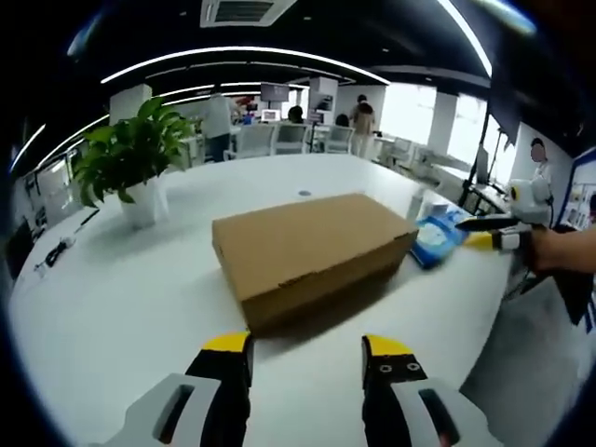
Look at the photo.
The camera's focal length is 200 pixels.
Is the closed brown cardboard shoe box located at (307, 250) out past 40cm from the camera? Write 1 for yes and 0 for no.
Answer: 0
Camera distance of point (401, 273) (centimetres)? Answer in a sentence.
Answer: The distance between the camera and point (401, 273) comes out to 34.4cm.
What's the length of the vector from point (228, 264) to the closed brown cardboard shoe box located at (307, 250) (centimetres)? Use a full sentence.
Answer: The actual distance between point (228, 264) and the closed brown cardboard shoe box located at (307, 250) is close to 9.4cm.
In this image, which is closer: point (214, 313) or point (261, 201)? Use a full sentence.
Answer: In this photo, of point (214, 313) and point (261, 201), the one closer to the camera is point (214, 313).
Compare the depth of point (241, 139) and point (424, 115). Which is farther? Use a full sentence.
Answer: Given point (241, 139) and point (424, 115), the farther one from the lens is point (424, 115).
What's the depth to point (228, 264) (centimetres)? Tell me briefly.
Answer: The z-distance from the camera to point (228, 264) is 20.4cm.
